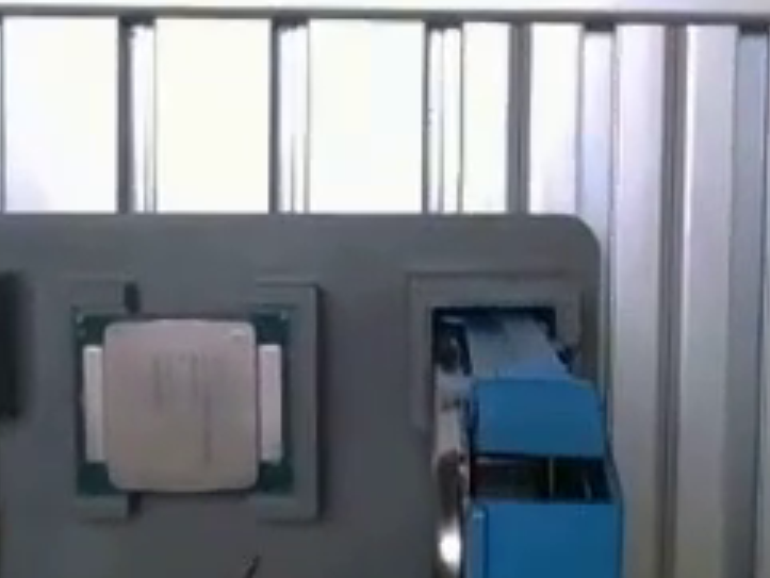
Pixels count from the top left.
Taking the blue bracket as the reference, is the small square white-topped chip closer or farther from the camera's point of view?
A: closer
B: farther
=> B
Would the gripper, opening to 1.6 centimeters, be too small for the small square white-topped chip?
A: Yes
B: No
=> A
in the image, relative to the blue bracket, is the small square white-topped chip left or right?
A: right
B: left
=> B
